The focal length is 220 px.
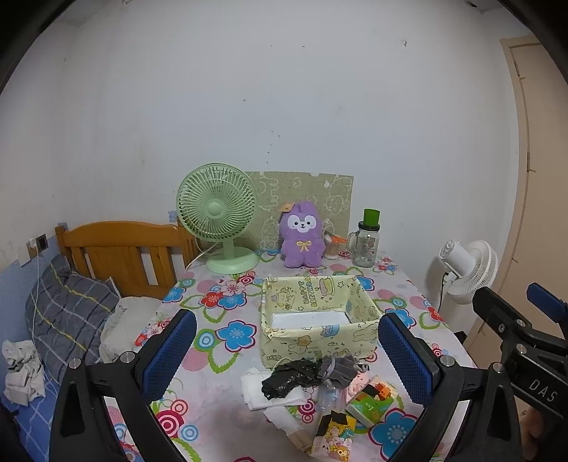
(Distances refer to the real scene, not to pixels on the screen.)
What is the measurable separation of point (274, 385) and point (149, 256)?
2.632 feet

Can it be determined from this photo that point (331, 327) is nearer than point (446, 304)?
Yes

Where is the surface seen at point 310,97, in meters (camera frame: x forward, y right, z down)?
(0.609, 0.082, -0.509)

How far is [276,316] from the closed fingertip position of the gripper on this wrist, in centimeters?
34.7

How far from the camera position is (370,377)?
0.312 metres

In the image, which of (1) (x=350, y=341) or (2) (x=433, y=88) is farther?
(2) (x=433, y=88)

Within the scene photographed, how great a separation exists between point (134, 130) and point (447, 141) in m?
1.272

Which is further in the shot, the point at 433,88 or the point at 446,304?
the point at 446,304

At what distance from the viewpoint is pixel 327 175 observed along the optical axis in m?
0.721

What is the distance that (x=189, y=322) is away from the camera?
0.327ft

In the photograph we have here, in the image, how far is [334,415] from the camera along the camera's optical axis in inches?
8.57

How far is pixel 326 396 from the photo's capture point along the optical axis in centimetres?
26.5

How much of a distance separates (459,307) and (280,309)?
4.041 ft

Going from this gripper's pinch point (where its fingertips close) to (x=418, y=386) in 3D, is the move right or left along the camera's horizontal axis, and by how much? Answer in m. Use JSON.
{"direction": "right", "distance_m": 0.052}

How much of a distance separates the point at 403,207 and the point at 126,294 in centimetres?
131.6

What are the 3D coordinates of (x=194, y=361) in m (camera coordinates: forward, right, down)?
(0.336, -0.169, 0.207)

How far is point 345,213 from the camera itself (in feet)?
2.541

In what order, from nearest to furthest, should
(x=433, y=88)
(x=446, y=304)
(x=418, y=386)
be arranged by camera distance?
(x=418, y=386) → (x=433, y=88) → (x=446, y=304)

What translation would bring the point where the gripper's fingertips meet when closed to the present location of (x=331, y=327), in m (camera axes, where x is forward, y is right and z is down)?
(0.177, 0.067, 0.084)

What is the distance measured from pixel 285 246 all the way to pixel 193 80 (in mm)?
690

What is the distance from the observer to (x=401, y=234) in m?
0.804

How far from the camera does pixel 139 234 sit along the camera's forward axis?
740mm

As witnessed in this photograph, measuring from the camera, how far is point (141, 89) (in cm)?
54.0

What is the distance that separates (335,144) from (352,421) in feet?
2.460

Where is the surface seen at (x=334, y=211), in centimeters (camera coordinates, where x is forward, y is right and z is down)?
(77.1, 17.4, -13.0)

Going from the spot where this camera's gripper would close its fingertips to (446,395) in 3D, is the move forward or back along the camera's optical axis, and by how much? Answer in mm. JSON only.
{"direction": "back", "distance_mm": 86}

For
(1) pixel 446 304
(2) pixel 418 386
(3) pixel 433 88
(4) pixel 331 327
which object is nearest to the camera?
(2) pixel 418 386
